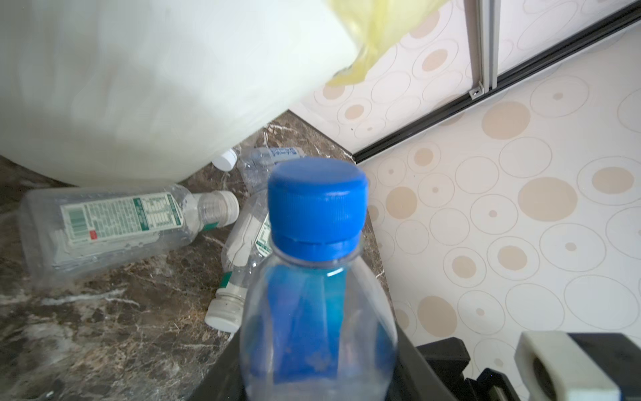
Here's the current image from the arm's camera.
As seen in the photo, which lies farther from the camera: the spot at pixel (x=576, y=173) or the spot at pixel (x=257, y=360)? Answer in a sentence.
Of the spot at pixel (x=576, y=173) and the spot at pixel (x=257, y=360), the one with the larger depth is the spot at pixel (x=576, y=173).
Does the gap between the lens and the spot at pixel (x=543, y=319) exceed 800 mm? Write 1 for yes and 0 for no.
0
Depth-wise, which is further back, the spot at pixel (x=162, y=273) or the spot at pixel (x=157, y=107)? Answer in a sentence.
Comparing the spot at pixel (x=162, y=273) with the spot at pixel (x=157, y=107), the object at greater depth is the spot at pixel (x=162, y=273).
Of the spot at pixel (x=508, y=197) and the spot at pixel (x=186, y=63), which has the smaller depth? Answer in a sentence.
Checking the spot at pixel (x=508, y=197) against the spot at pixel (x=186, y=63), the one with less depth is the spot at pixel (x=186, y=63).
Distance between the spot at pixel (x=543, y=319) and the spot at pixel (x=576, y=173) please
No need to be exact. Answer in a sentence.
In the real scene, the spot at pixel (x=543, y=319) and the spot at pixel (x=576, y=173) are separated by 332 mm, point to point.
